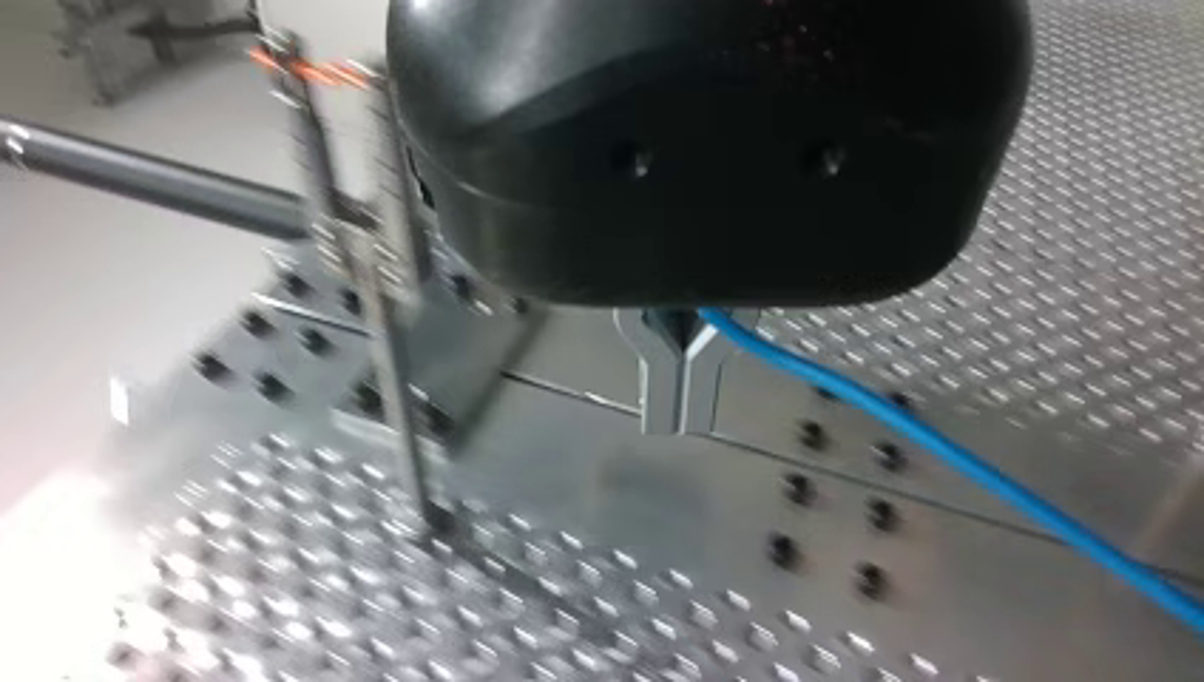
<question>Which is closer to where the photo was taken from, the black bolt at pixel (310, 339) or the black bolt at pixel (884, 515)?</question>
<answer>The black bolt at pixel (884, 515) is the nearer one.</answer>
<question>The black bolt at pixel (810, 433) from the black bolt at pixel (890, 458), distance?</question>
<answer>Close to 0.031 m.</answer>
